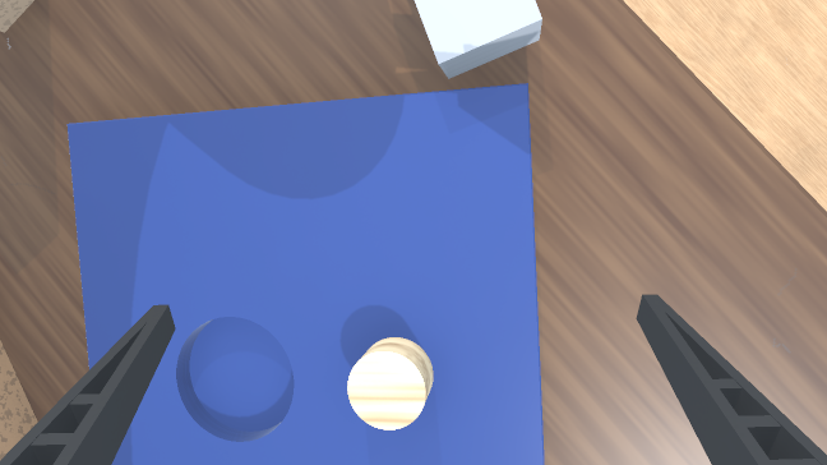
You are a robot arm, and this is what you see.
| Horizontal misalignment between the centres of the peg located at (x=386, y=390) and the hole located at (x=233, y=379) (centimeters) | 6.1 |
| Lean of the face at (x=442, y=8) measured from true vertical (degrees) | 90 |
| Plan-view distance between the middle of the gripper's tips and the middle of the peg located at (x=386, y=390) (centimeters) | 4.1 |
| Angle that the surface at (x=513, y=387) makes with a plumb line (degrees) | 90 |
